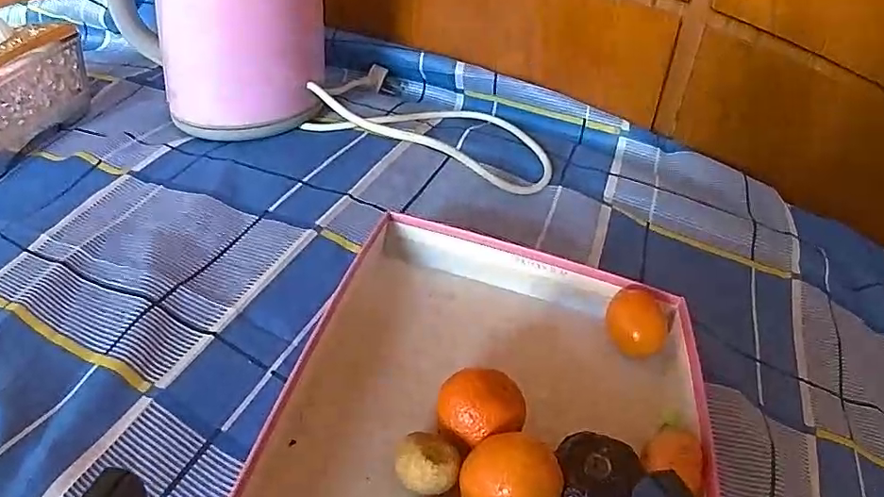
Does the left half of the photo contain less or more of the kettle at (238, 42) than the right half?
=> more
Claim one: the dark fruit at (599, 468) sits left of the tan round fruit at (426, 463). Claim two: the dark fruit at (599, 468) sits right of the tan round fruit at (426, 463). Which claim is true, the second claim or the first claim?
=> the second claim
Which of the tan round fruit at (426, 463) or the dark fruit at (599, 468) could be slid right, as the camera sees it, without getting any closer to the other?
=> the dark fruit
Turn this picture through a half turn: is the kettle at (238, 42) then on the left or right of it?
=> right
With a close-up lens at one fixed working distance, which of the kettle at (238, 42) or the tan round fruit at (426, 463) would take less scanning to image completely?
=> the tan round fruit
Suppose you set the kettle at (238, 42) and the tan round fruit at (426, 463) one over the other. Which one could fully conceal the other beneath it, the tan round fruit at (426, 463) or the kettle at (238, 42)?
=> the kettle
